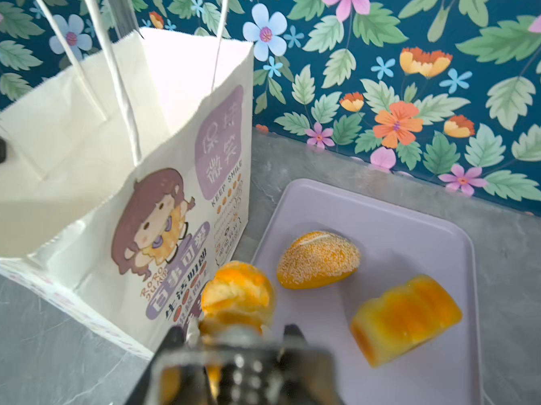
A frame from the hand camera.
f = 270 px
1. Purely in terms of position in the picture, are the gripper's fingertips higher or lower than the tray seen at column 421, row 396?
Higher.
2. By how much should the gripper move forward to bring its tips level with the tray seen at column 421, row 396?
About 9.5 centimetres.
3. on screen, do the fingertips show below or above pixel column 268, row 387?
Above.
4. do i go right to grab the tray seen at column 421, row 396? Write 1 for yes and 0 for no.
1
